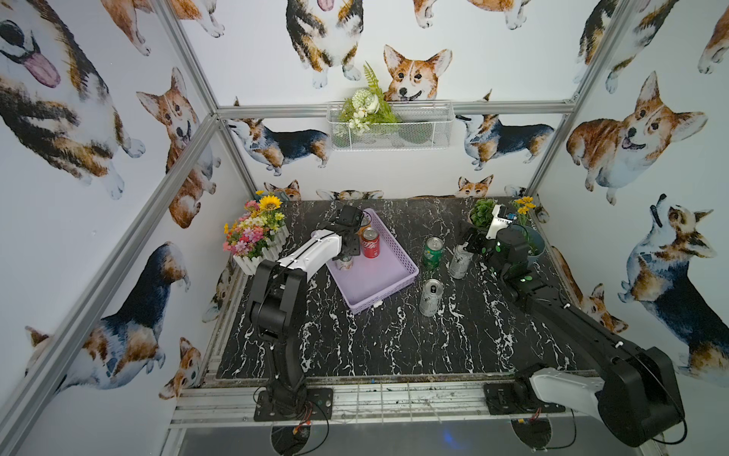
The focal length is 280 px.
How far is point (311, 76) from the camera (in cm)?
88.3
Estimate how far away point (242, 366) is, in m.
0.821
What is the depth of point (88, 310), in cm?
49.4
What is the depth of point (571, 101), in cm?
93.9
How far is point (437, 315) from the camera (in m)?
0.911
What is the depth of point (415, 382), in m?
0.805
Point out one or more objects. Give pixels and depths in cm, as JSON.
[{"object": "green soda can", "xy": [432, 254], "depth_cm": 95.5}, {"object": "red cola can", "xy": [371, 236], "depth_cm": 97.5}, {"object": "white green flower bunch", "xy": [367, 106], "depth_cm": 79.2}, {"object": "blue-grey plastic flower pot", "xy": [536, 243], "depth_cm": 96.8}, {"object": "aluminium frame rail", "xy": [208, 407], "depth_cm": 76.1}, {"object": "yellow artificial flower stem", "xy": [523, 204], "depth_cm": 96.4}]
